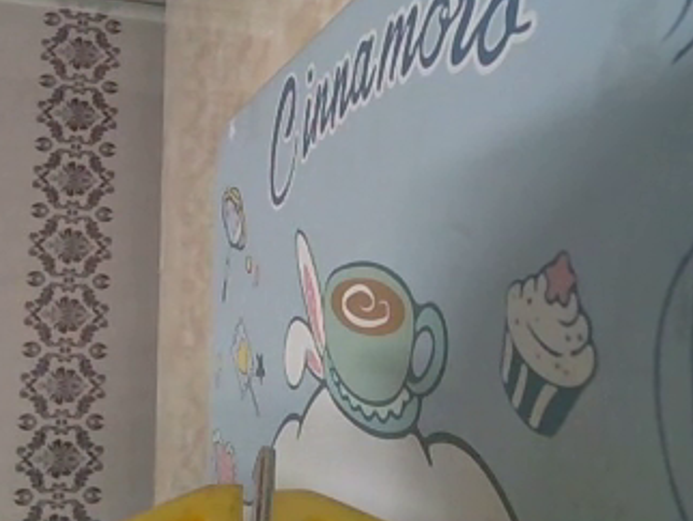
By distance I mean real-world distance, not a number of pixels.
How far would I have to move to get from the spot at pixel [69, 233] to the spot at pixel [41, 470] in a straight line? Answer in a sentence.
It comes to 200 millimetres.
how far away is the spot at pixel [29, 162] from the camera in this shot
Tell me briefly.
713 millimetres.
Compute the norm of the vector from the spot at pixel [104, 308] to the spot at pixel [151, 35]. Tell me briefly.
Straight line: 260 millimetres.
